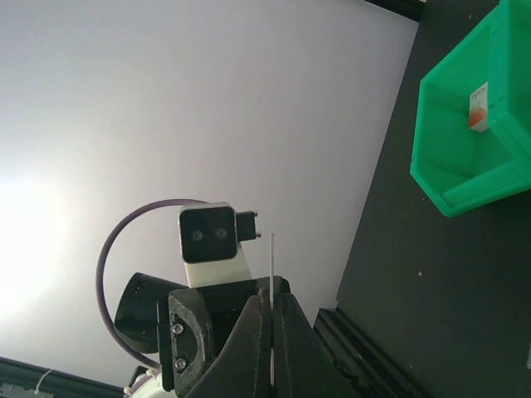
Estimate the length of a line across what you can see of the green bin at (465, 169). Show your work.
Physical size ≈ 19.1 cm
Opposite edges: (470, 32), (470, 209)
Size in pixels = 209 − 32 = 177 px
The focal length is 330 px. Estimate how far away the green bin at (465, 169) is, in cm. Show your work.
Depth = focal length × physical size / size in pixels = 330 × 19.1 / 177 = 35.6 cm
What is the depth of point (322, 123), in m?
0.738
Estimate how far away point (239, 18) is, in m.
0.725
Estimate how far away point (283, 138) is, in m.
0.728
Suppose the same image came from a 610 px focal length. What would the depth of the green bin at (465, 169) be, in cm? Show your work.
Depth = focal length × physical size / size in pixels = 610 × 19.1 / 177 = 65.8 cm
